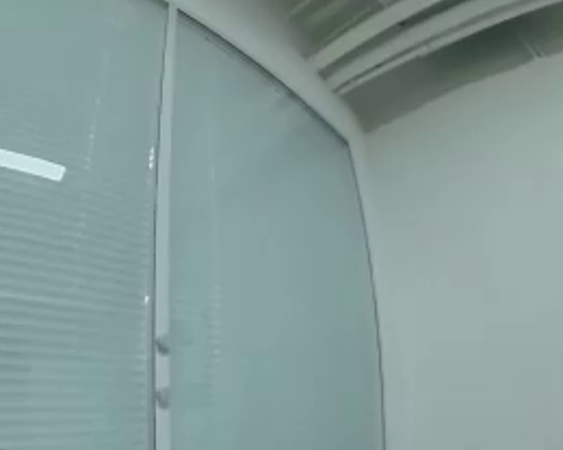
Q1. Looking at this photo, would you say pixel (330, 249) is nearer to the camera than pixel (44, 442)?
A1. No

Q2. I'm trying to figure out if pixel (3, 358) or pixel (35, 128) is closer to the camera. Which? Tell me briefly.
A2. pixel (3, 358)

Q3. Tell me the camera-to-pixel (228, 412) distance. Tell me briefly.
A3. Pixel (228, 412) sits about 25.9 inches away.

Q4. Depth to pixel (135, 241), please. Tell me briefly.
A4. It's 25.9 inches away.

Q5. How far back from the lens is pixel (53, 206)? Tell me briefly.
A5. Somewhere near 21.6 inches.

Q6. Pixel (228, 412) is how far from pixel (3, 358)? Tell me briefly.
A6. About 19.7 inches apart.

